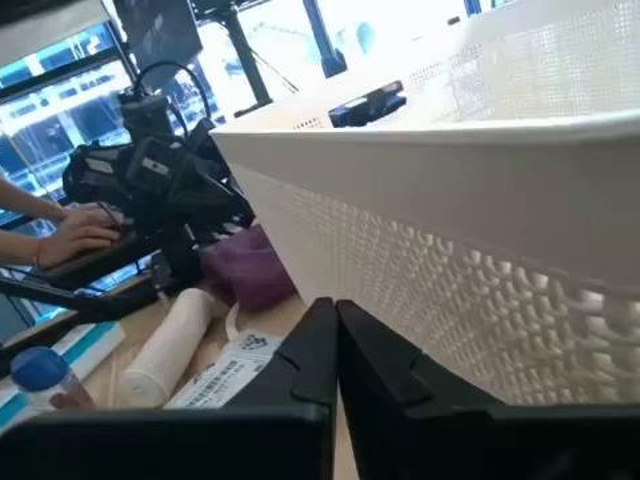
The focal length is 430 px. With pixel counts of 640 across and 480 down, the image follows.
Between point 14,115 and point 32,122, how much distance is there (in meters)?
0.133

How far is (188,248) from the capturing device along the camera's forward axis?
68.2cm

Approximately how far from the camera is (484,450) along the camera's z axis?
0.039 metres

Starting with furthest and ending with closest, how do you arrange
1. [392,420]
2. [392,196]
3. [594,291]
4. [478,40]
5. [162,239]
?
[162,239] → [478,40] → [392,196] → [594,291] → [392,420]

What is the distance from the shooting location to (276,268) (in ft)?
1.672

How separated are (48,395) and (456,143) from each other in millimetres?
444

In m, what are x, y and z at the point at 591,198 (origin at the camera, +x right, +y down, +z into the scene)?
(0.044, -0.007, 0.072)

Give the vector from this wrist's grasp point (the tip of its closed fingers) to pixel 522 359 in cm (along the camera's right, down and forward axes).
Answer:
(4.8, 1.2, 0.6)

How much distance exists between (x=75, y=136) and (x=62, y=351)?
10.708 feet

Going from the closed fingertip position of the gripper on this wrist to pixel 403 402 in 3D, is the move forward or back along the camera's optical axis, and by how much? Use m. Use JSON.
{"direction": "back", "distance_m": 0.050}

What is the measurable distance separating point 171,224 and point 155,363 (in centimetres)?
30.0

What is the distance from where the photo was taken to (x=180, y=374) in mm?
439

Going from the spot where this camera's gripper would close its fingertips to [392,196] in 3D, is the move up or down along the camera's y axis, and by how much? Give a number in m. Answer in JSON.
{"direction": "up", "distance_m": 0.032}

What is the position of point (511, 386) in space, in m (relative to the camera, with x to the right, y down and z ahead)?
(0.055, 0.042, 0.126)

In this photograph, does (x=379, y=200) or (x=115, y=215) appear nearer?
(x=379, y=200)

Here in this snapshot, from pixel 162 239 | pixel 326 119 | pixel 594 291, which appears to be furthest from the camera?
pixel 162 239

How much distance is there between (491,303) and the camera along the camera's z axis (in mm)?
112

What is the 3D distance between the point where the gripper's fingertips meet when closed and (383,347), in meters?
0.033

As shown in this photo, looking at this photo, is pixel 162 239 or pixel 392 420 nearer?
pixel 392 420

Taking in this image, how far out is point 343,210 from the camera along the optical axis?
0.522ft

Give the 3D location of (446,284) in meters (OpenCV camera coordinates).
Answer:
(0.036, 0.013, 0.125)

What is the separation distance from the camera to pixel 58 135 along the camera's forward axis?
3.219 metres

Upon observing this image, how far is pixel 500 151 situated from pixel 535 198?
0.42 inches

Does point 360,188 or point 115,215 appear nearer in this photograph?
point 360,188

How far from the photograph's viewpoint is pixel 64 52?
307.0 centimetres

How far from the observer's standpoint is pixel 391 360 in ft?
0.235
